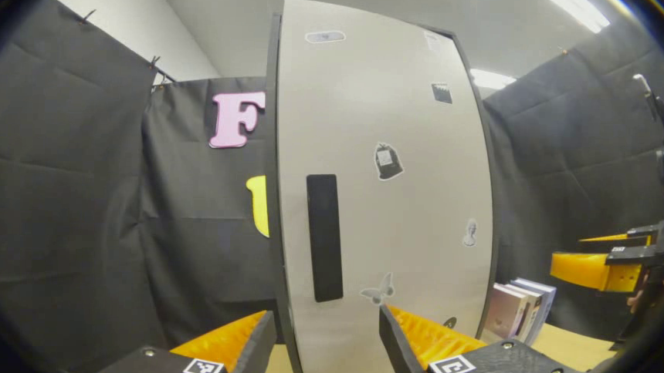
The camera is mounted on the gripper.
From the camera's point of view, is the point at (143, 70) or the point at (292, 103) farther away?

point at (143, 70)

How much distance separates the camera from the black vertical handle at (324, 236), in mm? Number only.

324

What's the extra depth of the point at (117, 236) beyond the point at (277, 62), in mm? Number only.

313

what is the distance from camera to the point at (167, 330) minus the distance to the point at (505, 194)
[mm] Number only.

-427

